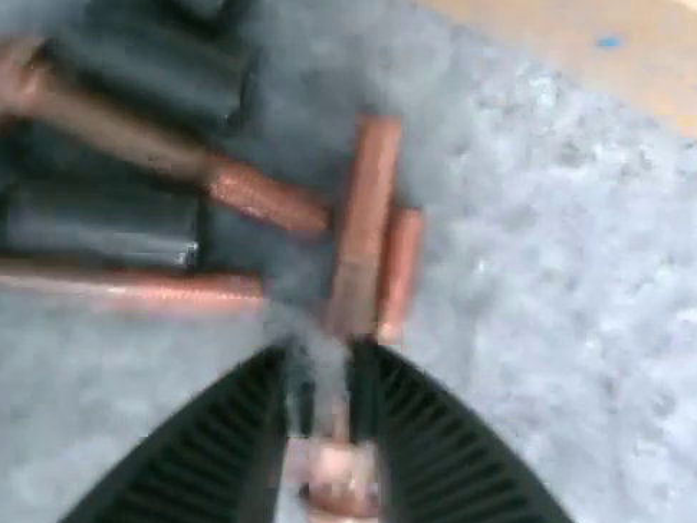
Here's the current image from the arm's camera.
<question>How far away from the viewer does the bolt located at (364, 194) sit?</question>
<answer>Its depth is about 13.7 centimeters.</answer>
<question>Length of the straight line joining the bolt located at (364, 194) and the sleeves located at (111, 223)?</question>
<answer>About 5.2 centimeters, straight-line.</answer>
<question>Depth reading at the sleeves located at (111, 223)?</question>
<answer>Estimated at 13.4 centimeters.</answer>
